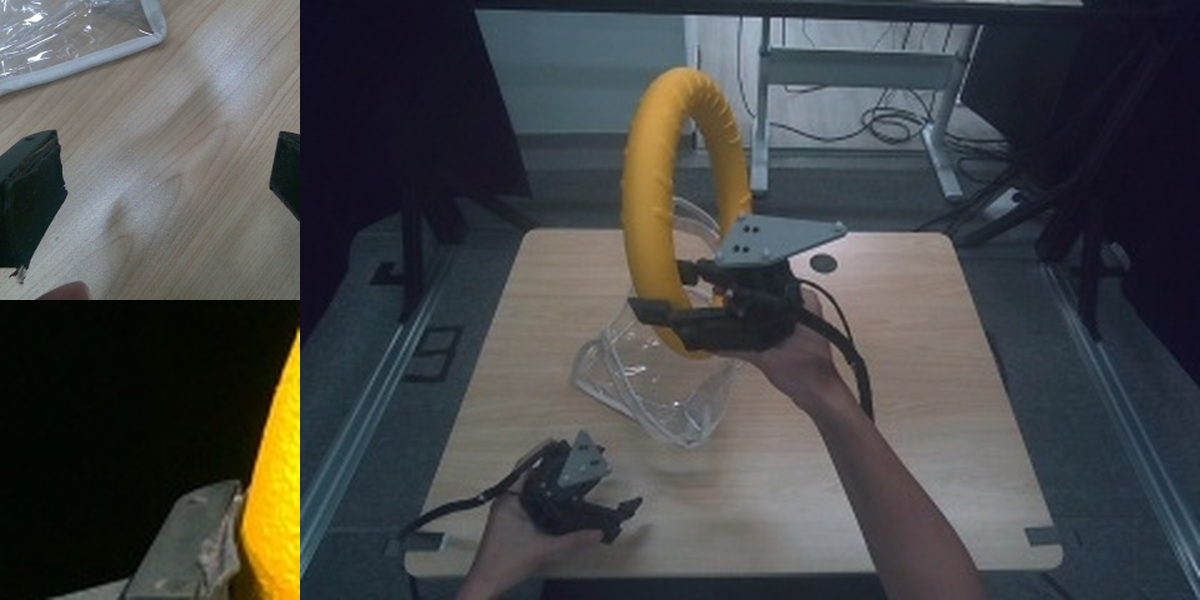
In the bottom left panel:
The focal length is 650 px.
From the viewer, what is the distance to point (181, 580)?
0.08 metres

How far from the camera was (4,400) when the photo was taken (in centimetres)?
112.6

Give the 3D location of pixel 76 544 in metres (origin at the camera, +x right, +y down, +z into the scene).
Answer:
(-0.131, 0.179, 1.292)

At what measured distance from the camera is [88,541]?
50.88 inches

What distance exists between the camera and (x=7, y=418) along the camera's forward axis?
1142 mm

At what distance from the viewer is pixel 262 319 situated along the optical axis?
1.10 m

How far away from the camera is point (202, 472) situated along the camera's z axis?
1240 millimetres

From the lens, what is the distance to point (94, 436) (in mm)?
1179

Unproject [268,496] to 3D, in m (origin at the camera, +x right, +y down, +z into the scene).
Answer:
(0.014, 0.006, 0.079)

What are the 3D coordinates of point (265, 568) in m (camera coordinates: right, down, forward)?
(0.014, 0.015, 0.079)

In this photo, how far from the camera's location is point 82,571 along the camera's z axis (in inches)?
52.23

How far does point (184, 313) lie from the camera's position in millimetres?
1087

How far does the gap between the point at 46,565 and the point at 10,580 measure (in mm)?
71
